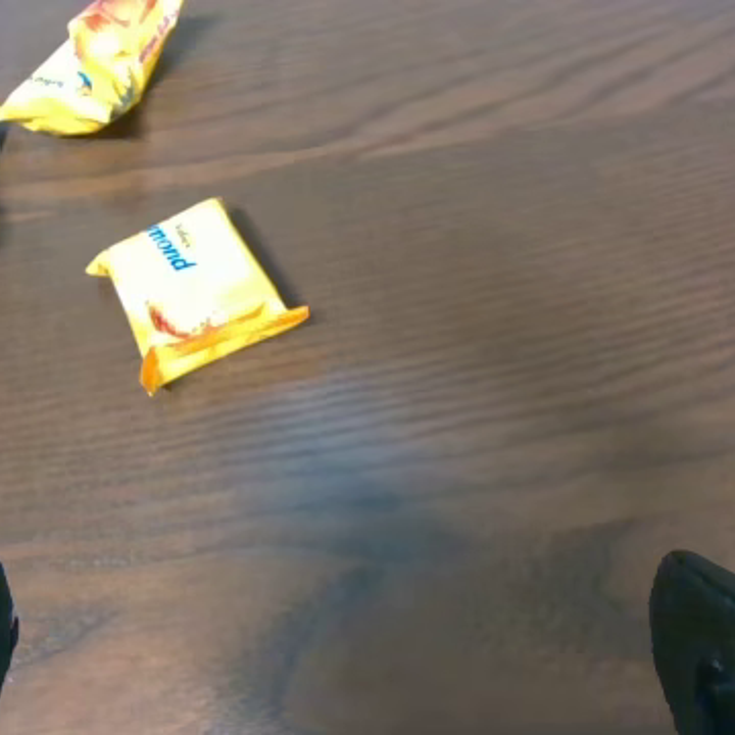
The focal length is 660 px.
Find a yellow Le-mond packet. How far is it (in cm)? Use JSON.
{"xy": [197, 292], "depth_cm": 23.0}
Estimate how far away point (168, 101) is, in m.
0.334
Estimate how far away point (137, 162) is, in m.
0.309
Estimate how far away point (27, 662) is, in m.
0.190
